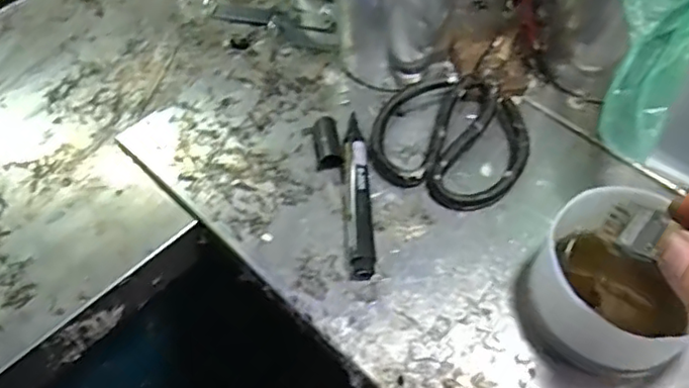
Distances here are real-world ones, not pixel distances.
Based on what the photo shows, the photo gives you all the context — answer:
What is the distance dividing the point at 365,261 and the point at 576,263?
126 mm

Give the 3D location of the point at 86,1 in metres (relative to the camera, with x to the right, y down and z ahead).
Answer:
(-0.228, -0.170, 0.545)

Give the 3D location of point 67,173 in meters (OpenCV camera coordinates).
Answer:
(-0.196, -0.015, 0.437)

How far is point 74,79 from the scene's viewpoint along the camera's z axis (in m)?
0.492

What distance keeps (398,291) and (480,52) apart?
21.0cm

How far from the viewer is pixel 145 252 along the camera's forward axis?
15.86 inches

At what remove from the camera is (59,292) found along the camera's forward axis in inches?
15.21

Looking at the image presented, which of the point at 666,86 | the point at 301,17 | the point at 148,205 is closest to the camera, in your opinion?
the point at 666,86

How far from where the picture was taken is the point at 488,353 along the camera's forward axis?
359 millimetres

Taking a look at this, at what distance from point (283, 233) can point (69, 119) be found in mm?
198

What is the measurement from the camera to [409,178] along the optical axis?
415 millimetres

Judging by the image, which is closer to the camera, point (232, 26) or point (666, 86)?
point (666, 86)

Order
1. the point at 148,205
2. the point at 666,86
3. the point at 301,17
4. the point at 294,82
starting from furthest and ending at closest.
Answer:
the point at 301,17 → the point at 294,82 → the point at 148,205 → the point at 666,86

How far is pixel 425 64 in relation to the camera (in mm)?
460

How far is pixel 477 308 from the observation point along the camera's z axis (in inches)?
14.72

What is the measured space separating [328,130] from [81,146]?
0.182 metres

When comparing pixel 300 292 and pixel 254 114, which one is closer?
pixel 300 292

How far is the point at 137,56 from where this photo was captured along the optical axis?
507 mm

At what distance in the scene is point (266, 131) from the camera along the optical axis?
0.450m

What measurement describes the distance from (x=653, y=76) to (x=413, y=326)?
19.0cm

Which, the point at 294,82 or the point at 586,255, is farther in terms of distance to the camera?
the point at 294,82

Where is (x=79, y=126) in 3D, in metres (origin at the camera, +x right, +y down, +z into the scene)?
(-0.199, -0.050, 0.463)

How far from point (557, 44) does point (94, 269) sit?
1.199 ft
